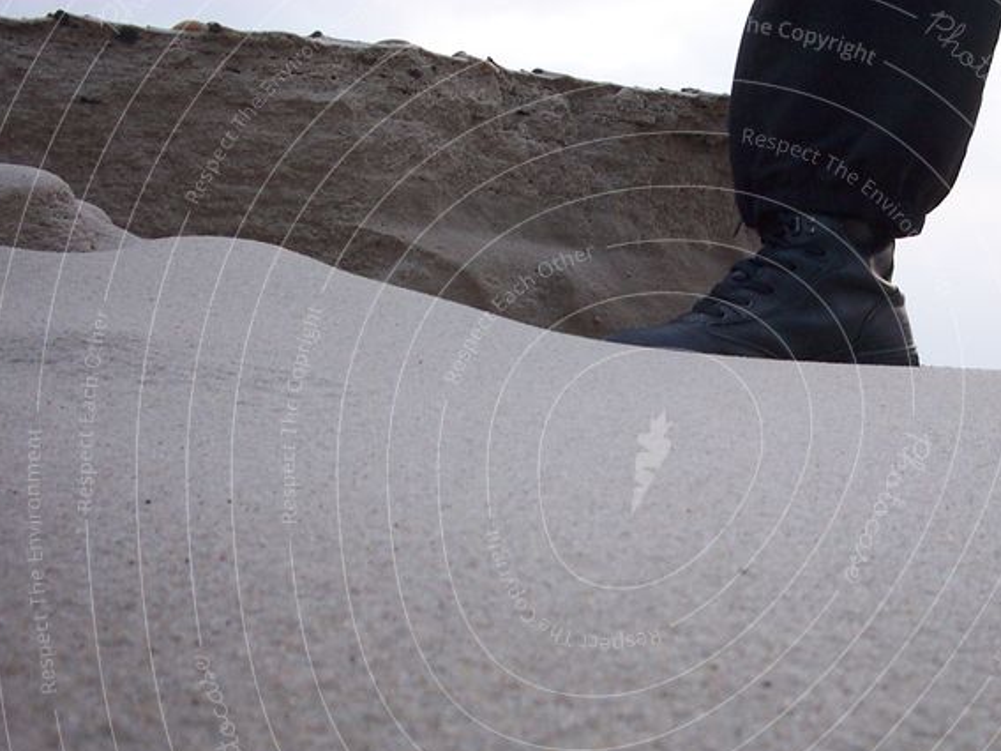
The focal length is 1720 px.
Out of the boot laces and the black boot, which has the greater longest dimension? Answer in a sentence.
The black boot comes out bigger.
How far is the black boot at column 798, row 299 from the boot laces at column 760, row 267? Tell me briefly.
Straight line: 5 centimeters.
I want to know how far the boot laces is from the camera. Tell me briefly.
157 centimeters from the camera.
